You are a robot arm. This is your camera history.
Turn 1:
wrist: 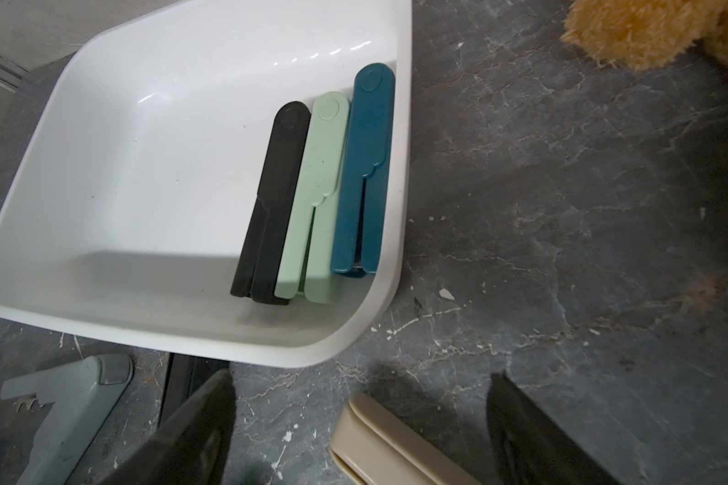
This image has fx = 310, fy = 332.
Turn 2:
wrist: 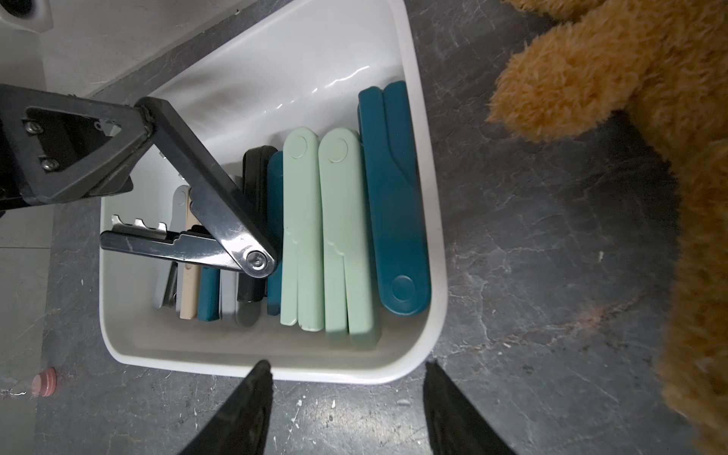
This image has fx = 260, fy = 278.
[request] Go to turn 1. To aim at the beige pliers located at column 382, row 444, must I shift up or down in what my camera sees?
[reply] down
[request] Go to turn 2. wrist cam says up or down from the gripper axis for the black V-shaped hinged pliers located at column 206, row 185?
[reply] up
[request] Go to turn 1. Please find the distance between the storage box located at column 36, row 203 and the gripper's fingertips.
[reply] approximately 34.4cm
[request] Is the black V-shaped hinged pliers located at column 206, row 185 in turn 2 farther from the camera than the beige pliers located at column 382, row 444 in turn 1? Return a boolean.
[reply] true
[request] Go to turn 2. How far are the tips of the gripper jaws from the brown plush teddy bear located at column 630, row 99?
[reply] approximately 18.7cm
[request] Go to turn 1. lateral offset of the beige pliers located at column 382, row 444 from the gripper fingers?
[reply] right by 0.8cm
